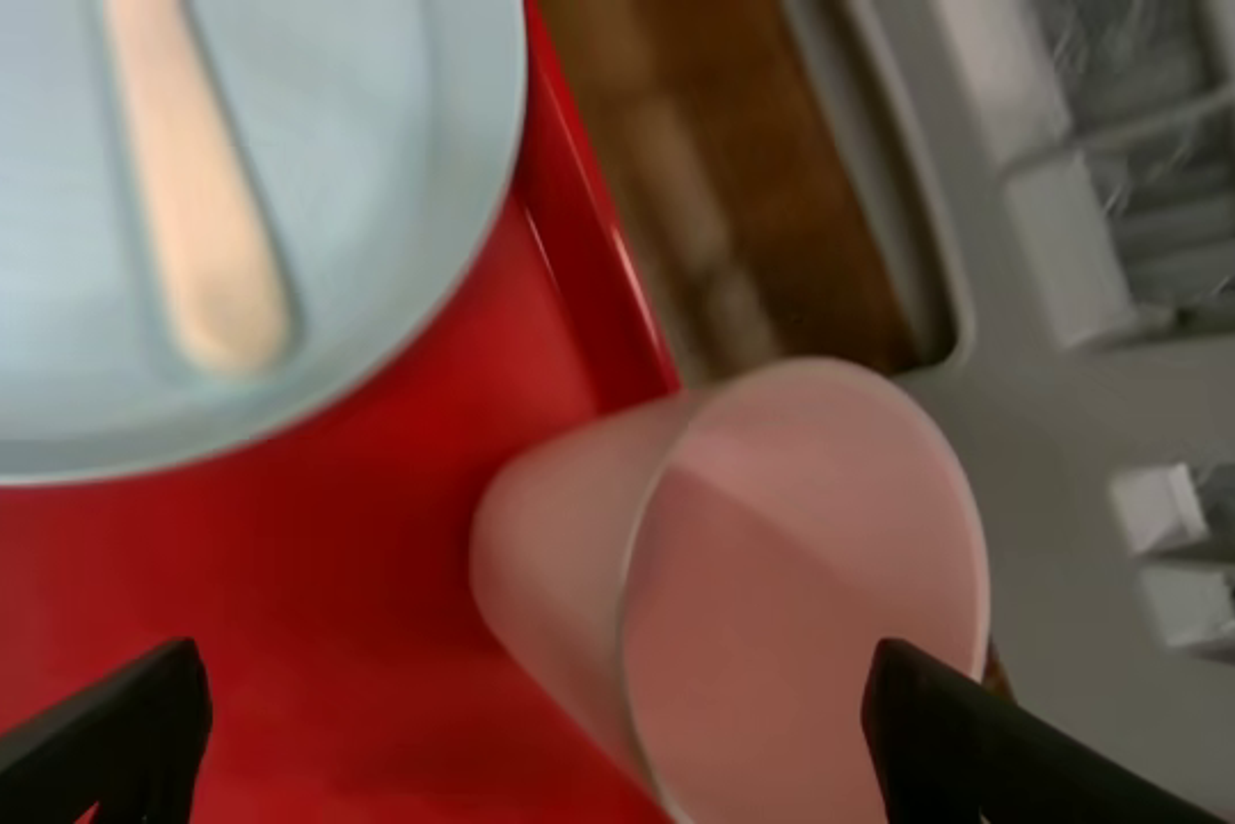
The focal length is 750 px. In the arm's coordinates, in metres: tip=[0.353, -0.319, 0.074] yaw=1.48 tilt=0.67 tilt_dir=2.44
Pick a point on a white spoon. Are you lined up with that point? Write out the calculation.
White spoon: at (213, 255)
Spot straight below the gripper: (392, 587)
Gap right in the picture: about -0.040 m
Gap up in the picture: about 0.069 m
Picture right, in the arm's axes = (cos(yaw), sin(yaw)) = (cos(1.48), sin(1.48)) = (0.091, 0.996)
Picture up, in the arm's axes = (-sin(yaw), cos(yaw)) = (-0.996, 0.091)
Move = gap right * picture right + gap up * picture up = -0.040 * (0.091, 0.996) + 0.069 * (-0.996, 0.091) = (-0.072, -0.034) m
Target = tip + move = (0.353, -0.319) + (-0.072, -0.034) = (0.281, -0.353) m
Distance to move = sqrt((-0.072)^2 + (-0.034)^2) = 0.080 m
Lined up (within 0.02 m)? 0.080 >= 0.02, so no
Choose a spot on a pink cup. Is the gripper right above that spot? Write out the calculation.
Pink cup: at (728, 536)
Spot straight below the gripper: (392, 587)
Gap right in the picture: about 0.065 m
Gap up in the picture: about 0.012 m
Picture right, in the arm's axes = (cos(yaw), sin(yaw)) = (cos(1.48), sin(1.48)) = (0.091, 0.996)
Picture up, in the arm's axes = (-sin(yaw), cos(yaw)) = (-0.996, 0.091)
Move = gap right * picture right + gap up * picture up = 0.065 * (0.091, 0.996) + 0.012 * (-0.996, 0.091) = (-0.006, 0.066) m
Target = tip + move = (0.353, -0.319) + (-0.006, 0.066) = (0.347, -0.253) m
Distance to move = sqrt((-0.006)^2 + 0.066^2) = 0.066 m
Lined up (within 0.02 m)? 0.066 >= 0.02, so no
